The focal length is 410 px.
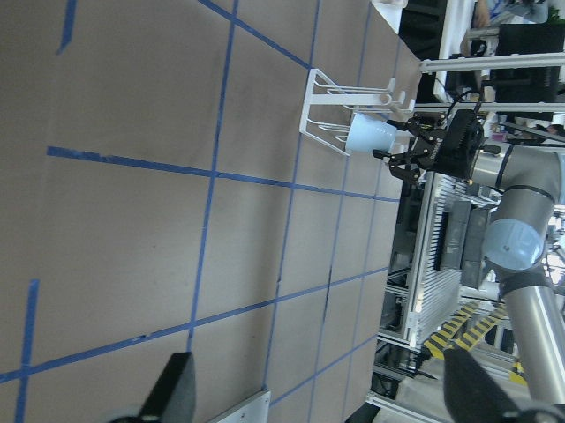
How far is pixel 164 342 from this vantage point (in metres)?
0.599

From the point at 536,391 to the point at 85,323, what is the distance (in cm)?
63.0

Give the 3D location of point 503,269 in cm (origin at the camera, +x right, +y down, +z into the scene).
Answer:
(33.6, 8.7, 63.0)

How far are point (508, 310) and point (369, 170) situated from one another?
595 mm

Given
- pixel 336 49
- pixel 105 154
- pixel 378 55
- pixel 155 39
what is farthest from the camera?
pixel 378 55

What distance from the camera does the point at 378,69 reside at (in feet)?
3.614

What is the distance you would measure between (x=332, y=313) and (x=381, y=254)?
1.159ft

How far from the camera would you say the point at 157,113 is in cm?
53.3

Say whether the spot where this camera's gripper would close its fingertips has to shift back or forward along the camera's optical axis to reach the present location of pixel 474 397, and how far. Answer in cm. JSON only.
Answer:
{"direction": "back", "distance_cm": 3.9}

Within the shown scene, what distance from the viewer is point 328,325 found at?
3.536 feet

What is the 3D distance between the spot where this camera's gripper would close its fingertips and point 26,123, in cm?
39.0

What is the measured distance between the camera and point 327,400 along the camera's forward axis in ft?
3.773

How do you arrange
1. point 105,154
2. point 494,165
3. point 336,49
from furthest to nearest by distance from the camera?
point 336,49 → point 494,165 → point 105,154

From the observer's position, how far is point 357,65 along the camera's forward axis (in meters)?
1.000

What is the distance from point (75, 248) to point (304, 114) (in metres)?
0.511

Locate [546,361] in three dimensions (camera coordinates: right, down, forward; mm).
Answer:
(378, 216, 590)

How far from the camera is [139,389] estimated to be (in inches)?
22.52

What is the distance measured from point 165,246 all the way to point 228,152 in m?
0.182

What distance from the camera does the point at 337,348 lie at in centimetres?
115.3

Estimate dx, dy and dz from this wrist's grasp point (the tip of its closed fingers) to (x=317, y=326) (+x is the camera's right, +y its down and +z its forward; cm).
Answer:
(6.8, 22.6, 86.2)

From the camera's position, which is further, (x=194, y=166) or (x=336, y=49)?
(x=336, y=49)

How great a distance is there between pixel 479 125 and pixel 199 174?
442 mm

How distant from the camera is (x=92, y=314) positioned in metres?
0.494

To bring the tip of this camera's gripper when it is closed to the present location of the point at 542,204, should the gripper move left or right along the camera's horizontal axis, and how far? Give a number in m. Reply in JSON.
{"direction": "right", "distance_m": 0.356}

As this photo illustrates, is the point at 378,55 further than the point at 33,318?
Yes

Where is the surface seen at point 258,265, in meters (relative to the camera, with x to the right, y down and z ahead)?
(-0.051, 0.099, 0.772)

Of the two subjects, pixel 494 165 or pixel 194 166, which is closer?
pixel 194 166
